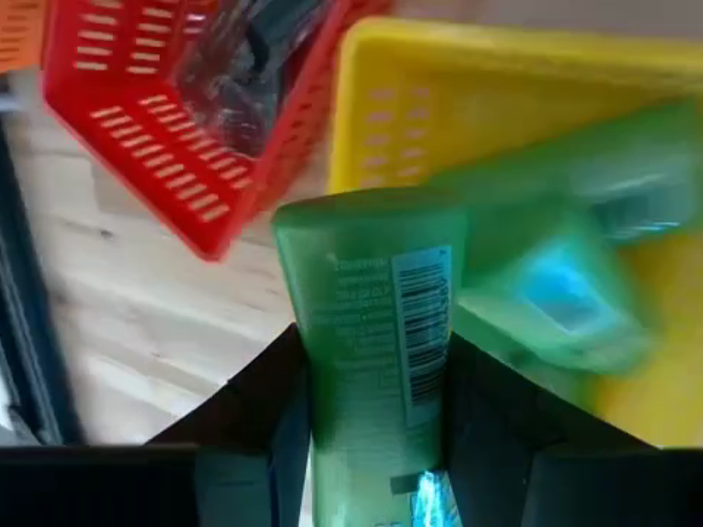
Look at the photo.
The actual distance between the spot at (504, 387) and the spot at (110, 65) is close to 0.221 m.
The actual distance between the spot at (229, 75) and the spot at (75, 261) is close to 0.234 m.
The actual distance between the spot at (300, 413) and the spot at (251, 136) is close to 0.161 m.
From the viewpoint of this photo, the spot at (251, 136) is 0.207 m away.
The spot at (110, 65) sits 0.212 m from the camera.
